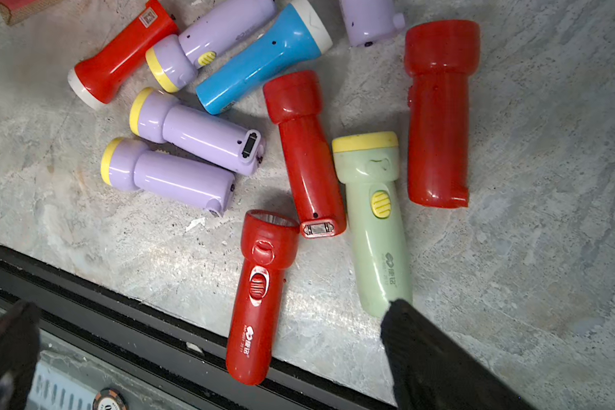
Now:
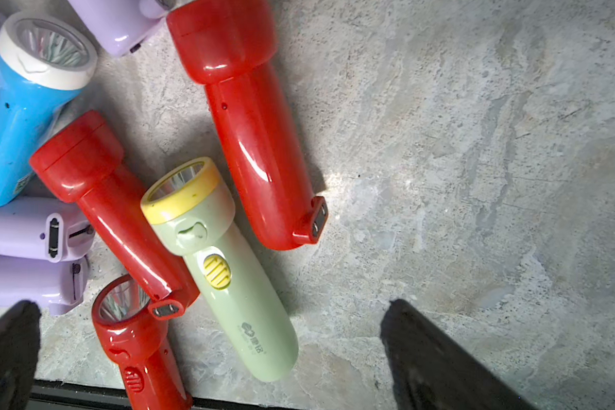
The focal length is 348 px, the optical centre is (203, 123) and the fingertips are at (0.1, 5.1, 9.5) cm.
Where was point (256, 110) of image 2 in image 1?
[450, 102]
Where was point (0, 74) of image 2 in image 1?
[274, 25]
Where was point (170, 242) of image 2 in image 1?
[350, 170]
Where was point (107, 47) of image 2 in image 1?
[352, 36]
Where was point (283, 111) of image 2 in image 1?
[465, 112]
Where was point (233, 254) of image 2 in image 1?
[393, 199]
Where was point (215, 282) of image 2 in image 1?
[377, 210]
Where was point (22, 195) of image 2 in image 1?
[223, 116]
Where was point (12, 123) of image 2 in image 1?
[270, 54]
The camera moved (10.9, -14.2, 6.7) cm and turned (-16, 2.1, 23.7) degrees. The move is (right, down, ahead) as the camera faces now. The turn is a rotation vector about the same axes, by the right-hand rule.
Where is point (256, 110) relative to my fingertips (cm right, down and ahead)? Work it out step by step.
In image 1: (450, 102)
Lens distortion: small
Without the rotation = (450, 102) rotated by (16, -2.1, -23.7) degrees = (403, -101)
Shift in y = -101 - 110 = -211 px
Pixels from centre = -101 - 123 = -224 px
Depth = (focal length * move down - pixels from centre * move ahead) / shift = (348 * (-14.2) - (-224) * 6.7) / (-211) = (-4941.6 - (-1500.8)) / (-211) = -3440.8 / (-211) = 16.3 cm
Right of the camera = (x - centre x) * depth / focal length = (256 - 203) * 16.3 / 348 = 2.5 cm
Down from the camera = (y - centre y) * depth / focal length = (110 - 123) * 16.3 / 348 = -0.6 cm
From the fingertips = (right, down, depth) - fingertips = (2.5, -0.6, 16.3) - (0.1, 5.1, 9.5) = (2.4, -5.7, 6.8) cm
Between the fingers? no
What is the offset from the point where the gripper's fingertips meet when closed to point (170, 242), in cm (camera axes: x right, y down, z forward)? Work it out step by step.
In image 1: (350, 170)
Lens distortion: small
Without the rotation = (350, 170) rotated by (16, -2.1, -23.7) degrees = (325, 13)
Shift in y = 13 - 242 = -229 px
Pixels from centre = 13 - 123 = -110 px
Depth = (focal length * move down - pixels from centre * move ahead) / shift = (348 * (-14.2) - (-110) * 6.7) / (-229) = (-4941.6 - (-737)) / (-229) = -4204.6 / (-229) = 18.4 cm
Right of the camera ≈ -1.7 cm
Down from the camera ≈ 5.9 cm
From the fingertips = (right, down, depth) - fingertips = (-1.7, 5.9, 18.4) - (0.1, 5.1, 9.5) = (-1.8, 0.8, 8.9) cm
Between the fingers? no
